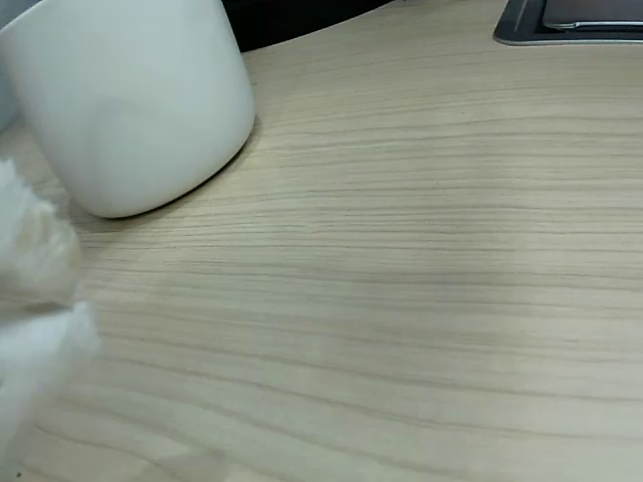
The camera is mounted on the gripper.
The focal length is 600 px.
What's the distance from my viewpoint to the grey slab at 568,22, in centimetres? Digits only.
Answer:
21.2
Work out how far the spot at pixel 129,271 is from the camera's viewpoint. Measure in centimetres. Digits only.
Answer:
16.9
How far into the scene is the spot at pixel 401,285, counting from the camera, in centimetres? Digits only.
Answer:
12.6
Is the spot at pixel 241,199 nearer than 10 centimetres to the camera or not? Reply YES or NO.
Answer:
NO
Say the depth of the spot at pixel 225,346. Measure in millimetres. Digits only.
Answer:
129
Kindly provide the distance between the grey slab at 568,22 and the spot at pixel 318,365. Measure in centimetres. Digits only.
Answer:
18.0
